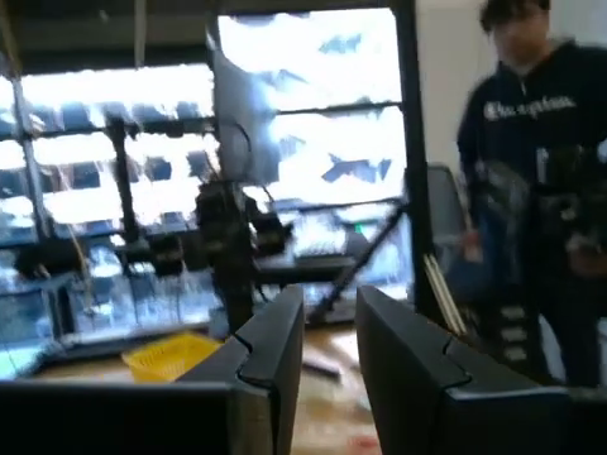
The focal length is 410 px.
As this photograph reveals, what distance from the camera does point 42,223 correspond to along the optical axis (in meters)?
2.98

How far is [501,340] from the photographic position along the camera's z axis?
2.700 feet

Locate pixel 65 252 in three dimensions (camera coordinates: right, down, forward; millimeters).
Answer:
(-1300, 134, 2173)

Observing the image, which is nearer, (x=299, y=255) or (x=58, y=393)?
(x=58, y=393)

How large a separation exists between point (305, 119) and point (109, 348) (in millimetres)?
2568

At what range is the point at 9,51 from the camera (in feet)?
8.64

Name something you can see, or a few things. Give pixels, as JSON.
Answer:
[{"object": "person", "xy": [521, 129]}]

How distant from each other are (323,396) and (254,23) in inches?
112.42

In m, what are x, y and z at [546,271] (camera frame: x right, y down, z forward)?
(0.490, 0.088, 0.837)

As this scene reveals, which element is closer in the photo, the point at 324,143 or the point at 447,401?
the point at 447,401

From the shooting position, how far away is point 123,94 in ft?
9.42

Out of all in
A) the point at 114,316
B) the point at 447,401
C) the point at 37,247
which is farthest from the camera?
the point at 114,316

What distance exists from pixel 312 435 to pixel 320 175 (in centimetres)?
277.2

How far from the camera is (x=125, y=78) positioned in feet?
9.39

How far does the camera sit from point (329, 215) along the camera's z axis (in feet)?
10.34

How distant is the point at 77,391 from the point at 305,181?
3134 mm

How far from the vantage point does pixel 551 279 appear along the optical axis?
83.6 cm

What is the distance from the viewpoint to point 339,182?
10.335ft
